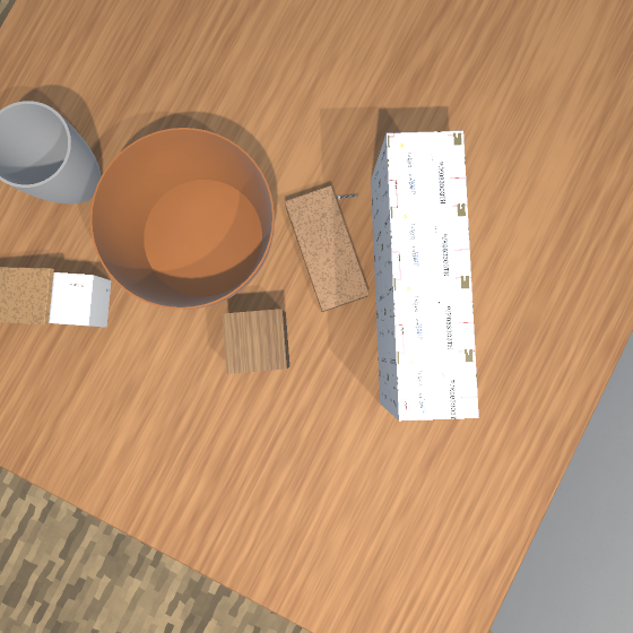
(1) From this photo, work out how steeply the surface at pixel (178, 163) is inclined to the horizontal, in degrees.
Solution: around 75 deg
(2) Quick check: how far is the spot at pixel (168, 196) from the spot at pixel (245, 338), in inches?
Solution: around 7 inches
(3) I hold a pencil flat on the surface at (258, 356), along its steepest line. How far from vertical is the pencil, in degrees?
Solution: around 90 deg
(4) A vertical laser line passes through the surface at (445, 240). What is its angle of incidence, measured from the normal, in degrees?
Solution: around 0 deg
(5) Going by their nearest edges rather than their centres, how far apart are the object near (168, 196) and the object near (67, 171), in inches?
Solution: around 1 inch
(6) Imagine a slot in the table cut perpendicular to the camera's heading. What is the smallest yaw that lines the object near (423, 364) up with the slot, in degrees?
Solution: around 88 deg
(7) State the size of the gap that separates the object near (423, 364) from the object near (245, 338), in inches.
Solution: around 4 inches
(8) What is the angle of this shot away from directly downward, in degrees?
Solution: around 3 deg
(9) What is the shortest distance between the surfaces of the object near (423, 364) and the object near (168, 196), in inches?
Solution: around 4 inches
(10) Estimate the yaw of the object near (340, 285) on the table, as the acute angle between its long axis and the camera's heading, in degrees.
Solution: around 20 deg
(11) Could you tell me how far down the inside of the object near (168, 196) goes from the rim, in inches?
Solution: around 3 inches
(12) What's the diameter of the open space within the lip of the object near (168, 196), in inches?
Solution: around 6 inches
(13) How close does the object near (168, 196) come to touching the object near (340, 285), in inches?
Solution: around 1 inch
